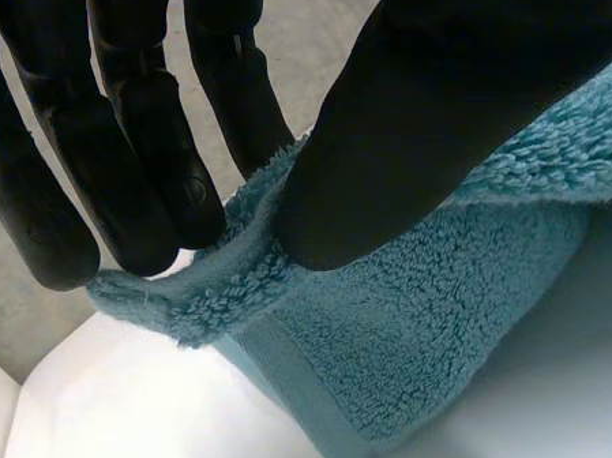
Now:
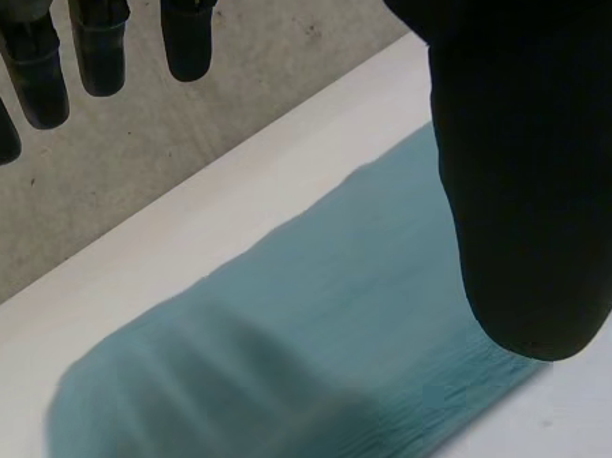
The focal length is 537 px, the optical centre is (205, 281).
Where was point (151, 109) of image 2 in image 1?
[299, 30]
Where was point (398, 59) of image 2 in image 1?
out of view
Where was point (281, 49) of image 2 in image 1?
out of view
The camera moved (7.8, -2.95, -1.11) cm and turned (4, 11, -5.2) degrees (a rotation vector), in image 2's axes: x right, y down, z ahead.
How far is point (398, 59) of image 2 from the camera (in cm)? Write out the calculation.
Match in image 1: out of view, so can't triangulate
Depth by eye ≈ 66.7 cm
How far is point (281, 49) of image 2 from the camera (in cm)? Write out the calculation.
Match in image 1: out of view, so can't triangulate
Depth by eye ≈ 70.9 cm
